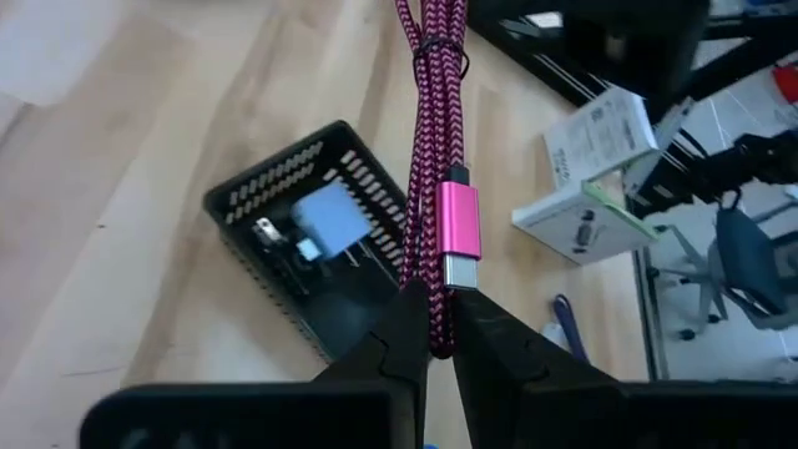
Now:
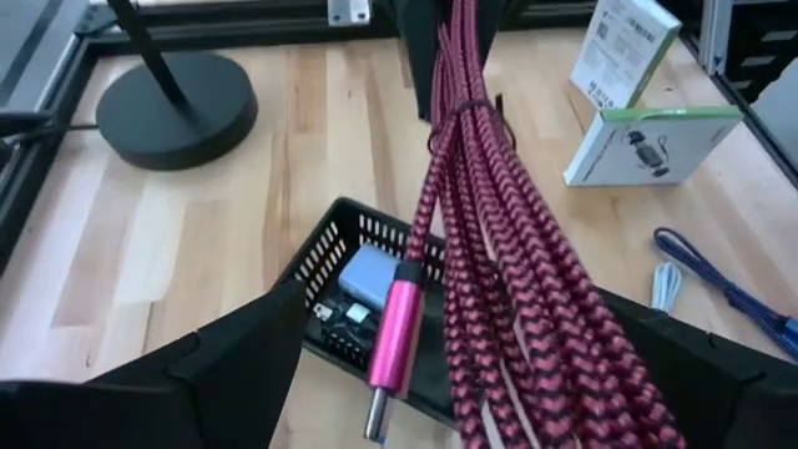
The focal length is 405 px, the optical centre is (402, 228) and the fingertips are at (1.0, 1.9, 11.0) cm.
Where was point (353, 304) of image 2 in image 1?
[305, 239]
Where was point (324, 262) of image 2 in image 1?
[280, 181]
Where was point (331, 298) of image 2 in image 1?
[272, 219]
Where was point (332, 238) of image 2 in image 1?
[306, 159]
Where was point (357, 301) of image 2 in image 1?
[309, 237]
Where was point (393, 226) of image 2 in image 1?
[381, 180]
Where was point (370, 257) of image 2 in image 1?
[338, 199]
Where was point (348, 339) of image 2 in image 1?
[285, 269]
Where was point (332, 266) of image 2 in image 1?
[283, 187]
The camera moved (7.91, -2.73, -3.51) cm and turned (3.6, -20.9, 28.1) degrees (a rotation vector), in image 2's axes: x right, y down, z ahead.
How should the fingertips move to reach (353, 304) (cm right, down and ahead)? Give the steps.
Match in image 1: (305, 239)
Lens distortion: small
With the camera's turn undone = (305, 239) rotated by (-3.6, 20.9, -28.1) degrees = (472, 272)
Parallax in x = 472 − 353 = 119 px
Pixels from centre = 472 − 402 = 70 px
Depth = (focal length × move right − pixels from centre × move ahead) / parallax = (405 × 7.91 − 70 × (-3.51)) / 119 = (3203.55 − (-245.7)) / 119 = 3449.25 / 119 = 29.0 cm
Right of the camera = (x − centre x) × depth / focal length = (353 − 402) × 29.0 / 405 = -3.5 cm
Down from the camera = (y − centre y) × depth / focal length = (304 − 228) × 29.0 / 405 = 5.4 cm
Offset = (right, down, depth) − fingertips = (-3.5, 5.4, 29.0) − (1.0, 1.9, 11.0) = (-4.5, 3.5, 18.0) cm
Between the fingers? no
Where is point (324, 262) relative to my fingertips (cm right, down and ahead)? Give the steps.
Match in image 1: (280, 181)
Lens distortion: small
With the camera's turn undone = (280, 181) rotated by (-3.6, 20.9, -28.1) degrees = (425, 233)
Parallax in x = 425 − 324 = 101 px
Pixels from centre = 425 − 402 = 23 px
Depth = (focal length × move right − pixels from centre × move ahead) / parallax = (405 × 7.91 − 23 × (-3.51)) / 101 = (3203.55 − (-80.73)) / 101 = 3284.28 / 101 = 32.5 cm
Right of the camera = (x − centre x) × depth / focal length = (324 − 402) × 32.5 / 405 = -6.3 cm
Down from the camera = (y − centre y) × depth / focal length = (262 − 228) × 32.5 / 405 = 2.7 cm
Offset = (right, down, depth) − fingertips = (-6.3, 2.7, 32.5) − (1.0, 1.9, 11.0) = (-7.3, 0.8, 21.5) cm
Between the fingers? no
